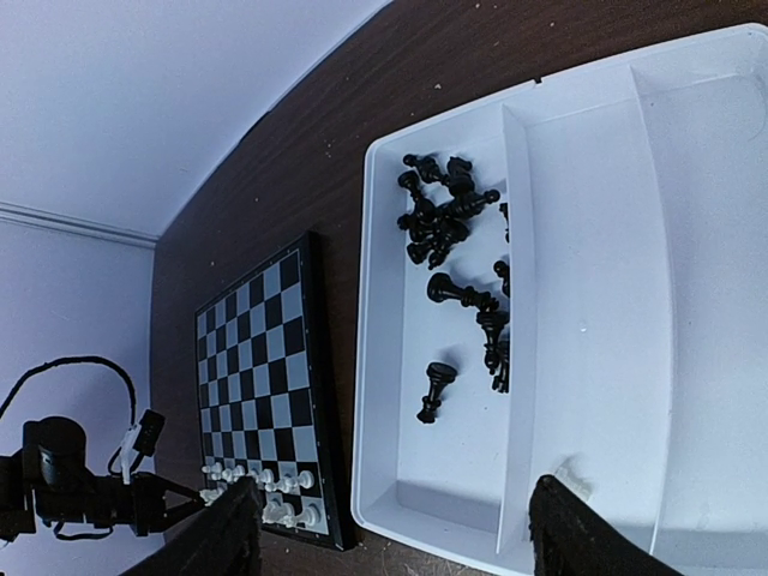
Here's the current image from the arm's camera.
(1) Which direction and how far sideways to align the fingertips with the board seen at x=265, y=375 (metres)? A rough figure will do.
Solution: 0.12 m left
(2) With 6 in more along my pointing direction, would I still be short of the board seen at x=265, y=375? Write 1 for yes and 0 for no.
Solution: 1
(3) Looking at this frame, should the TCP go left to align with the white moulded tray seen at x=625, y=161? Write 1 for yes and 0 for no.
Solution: 0
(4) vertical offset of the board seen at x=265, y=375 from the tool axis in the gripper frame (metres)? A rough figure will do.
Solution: 0.15 m down
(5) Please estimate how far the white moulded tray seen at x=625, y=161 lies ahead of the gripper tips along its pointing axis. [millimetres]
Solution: 144 mm
